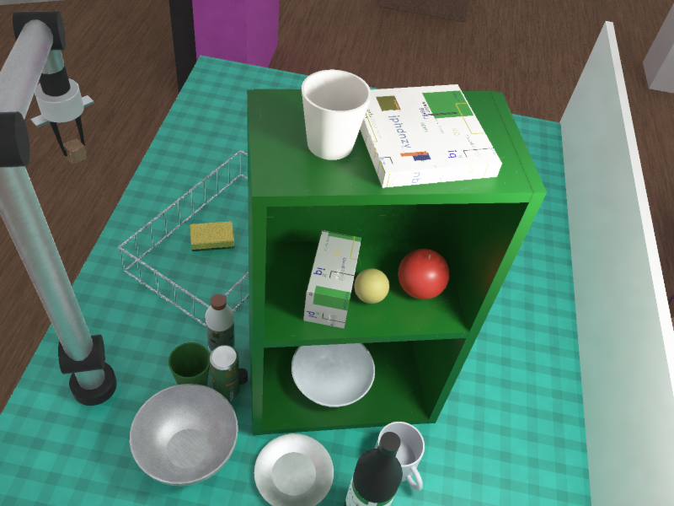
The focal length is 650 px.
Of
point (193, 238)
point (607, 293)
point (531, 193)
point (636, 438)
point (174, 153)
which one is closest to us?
point (531, 193)

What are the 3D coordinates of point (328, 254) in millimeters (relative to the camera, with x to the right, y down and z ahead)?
(-14, 2, 1028)

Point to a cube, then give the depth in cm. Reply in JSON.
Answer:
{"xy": [75, 151], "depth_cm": 131.1}

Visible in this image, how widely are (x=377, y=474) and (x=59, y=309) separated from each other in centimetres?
56.0

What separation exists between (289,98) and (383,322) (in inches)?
15.27

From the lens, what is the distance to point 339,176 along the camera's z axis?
79.7 centimetres

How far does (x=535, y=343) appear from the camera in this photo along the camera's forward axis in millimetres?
1462

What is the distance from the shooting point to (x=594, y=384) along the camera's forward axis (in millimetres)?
1338

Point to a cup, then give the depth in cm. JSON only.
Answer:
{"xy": [329, 125], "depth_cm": 76.2}

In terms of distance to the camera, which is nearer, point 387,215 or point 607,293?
point 387,215

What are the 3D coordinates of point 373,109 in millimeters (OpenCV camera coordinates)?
(48, -187, 850)

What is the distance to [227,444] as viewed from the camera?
1.213 m

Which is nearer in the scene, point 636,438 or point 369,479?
point 369,479

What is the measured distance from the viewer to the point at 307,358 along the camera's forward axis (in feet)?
4.399

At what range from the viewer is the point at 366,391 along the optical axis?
1.272 m

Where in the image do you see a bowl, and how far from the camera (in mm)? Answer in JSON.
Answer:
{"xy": [184, 434], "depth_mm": 1243}

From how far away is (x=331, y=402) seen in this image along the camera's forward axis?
4.213 ft

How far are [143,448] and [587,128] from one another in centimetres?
132.8

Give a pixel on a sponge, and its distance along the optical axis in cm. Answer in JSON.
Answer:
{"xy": [211, 236], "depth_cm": 153.3}

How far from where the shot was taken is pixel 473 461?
4.165ft

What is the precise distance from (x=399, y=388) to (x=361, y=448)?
14.8 cm
